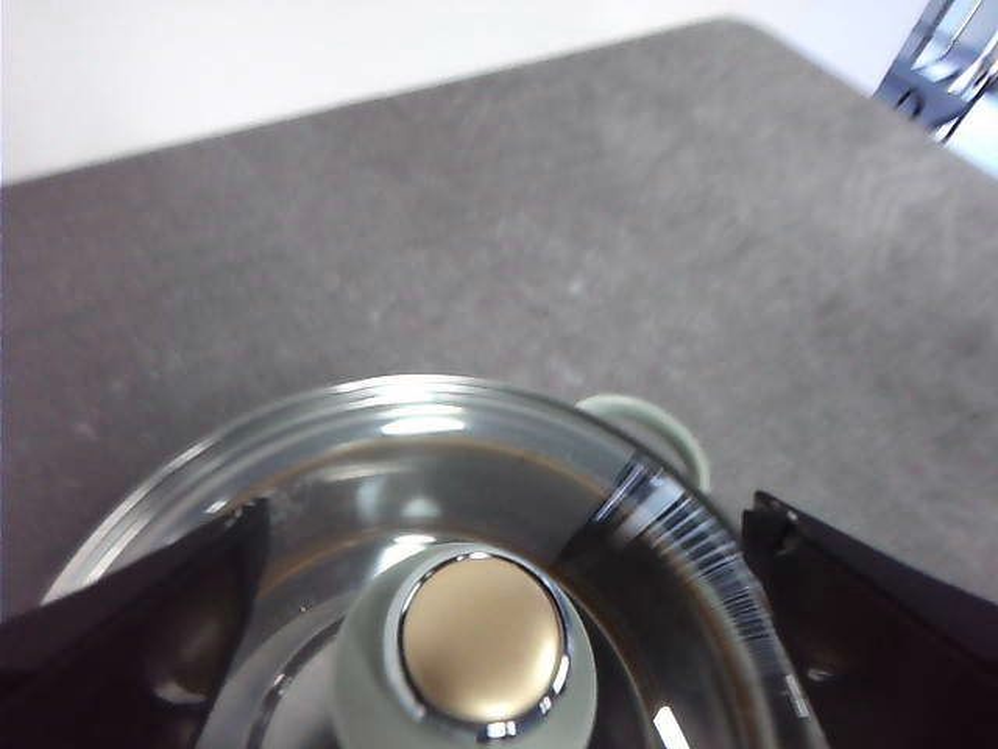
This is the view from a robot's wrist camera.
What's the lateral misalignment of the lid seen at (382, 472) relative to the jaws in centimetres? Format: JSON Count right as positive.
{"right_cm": -5.1}

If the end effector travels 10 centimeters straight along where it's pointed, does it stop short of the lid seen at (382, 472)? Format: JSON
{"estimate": true}

